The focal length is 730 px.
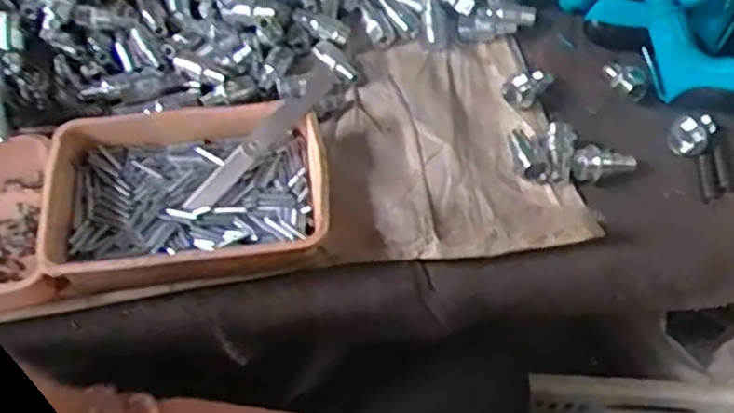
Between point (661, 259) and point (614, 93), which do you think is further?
point (614, 93)

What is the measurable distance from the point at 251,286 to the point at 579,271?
23.8 centimetres

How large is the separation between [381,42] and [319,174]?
0.178 metres

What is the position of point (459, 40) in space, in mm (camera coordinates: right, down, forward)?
(83, -150, 661)

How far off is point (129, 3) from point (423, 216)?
1.067 feet

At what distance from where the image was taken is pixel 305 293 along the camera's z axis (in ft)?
1.742

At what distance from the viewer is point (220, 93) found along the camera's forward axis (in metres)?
0.613

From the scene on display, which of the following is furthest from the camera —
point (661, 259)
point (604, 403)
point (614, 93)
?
point (604, 403)

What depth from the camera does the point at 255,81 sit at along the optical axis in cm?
62.6

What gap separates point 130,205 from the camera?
56.8 cm

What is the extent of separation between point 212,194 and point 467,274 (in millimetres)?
202

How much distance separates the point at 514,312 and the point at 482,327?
34mm

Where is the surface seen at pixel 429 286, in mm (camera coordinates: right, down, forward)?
(46, 59, 542)

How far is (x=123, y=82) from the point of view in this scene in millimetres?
624

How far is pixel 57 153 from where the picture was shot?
1.871ft

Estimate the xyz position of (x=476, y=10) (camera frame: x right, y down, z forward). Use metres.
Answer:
(0.099, -0.177, 0.663)

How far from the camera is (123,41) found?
25.34 inches

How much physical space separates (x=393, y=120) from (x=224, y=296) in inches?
7.97

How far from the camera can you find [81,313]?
0.530m

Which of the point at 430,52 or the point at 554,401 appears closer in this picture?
the point at 430,52

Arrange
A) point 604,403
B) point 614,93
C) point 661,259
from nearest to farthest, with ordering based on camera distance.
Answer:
1. point 661,259
2. point 614,93
3. point 604,403

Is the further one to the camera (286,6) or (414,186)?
(286,6)

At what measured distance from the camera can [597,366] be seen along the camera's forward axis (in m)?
0.783
